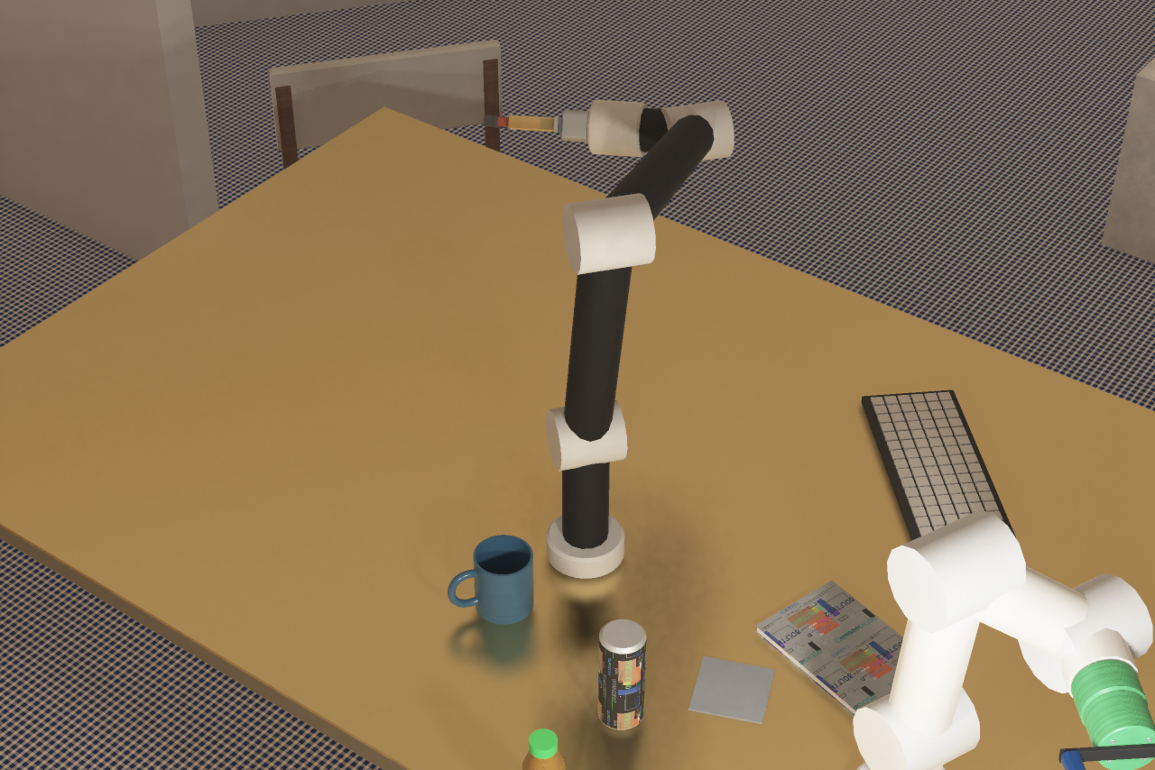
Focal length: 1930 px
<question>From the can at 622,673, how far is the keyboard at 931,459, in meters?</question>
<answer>The 3D distance between the can at 622,673 and the keyboard at 931,459 comes to 0.63 m.</answer>
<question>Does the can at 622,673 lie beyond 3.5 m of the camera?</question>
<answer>no</answer>
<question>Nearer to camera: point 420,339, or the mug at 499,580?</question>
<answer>In the comparison between point 420,339 and the mug at 499,580, the closer to the camera is the mug at 499,580.</answer>
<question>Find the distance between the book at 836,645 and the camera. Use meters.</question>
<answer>The z-distance from the camera to the book at 836,645 is 2.30 m.</answer>
